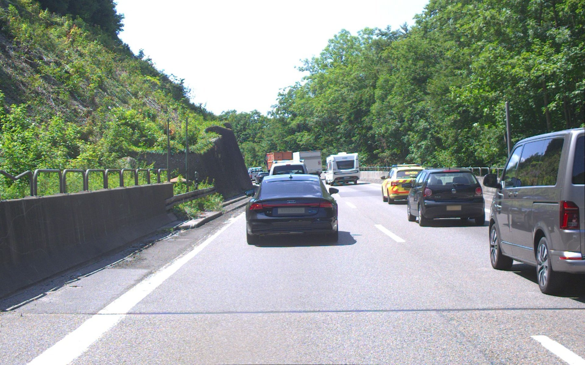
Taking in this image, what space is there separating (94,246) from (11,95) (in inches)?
904

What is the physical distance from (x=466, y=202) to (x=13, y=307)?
15.3 meters

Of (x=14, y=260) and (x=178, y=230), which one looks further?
(x=178, y=230)

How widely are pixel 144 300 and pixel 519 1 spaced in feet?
115

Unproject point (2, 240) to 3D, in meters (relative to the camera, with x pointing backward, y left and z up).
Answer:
(-12.68, 3.50, -0.74)

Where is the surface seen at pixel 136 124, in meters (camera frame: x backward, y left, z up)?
(-48.37, 7.13, 2.49)

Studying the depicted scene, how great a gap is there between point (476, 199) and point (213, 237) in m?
6.41

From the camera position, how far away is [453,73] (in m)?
74.9

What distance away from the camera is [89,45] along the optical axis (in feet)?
215

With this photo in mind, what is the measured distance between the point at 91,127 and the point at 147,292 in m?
32.1

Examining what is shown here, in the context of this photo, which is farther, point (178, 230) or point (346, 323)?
point (178, 230)

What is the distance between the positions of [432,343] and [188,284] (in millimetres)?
5658

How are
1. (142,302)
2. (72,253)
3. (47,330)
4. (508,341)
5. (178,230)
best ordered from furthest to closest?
(178,230) → (72,253) → (142,302) → (47,330) → (508,341)

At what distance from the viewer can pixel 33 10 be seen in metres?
61.1

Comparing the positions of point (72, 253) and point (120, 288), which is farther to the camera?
point (72, 253)

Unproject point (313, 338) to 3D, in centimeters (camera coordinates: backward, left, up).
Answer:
(-953, -21, -145)

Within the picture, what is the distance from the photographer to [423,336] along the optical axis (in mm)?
9616

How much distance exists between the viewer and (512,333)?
31.9 feet

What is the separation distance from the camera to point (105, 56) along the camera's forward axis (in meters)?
63.1

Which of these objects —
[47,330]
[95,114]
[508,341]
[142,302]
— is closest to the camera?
[508,341]

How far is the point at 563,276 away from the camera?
11858mm

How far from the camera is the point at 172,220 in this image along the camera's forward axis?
89.5 feet

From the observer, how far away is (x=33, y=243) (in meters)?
14.1
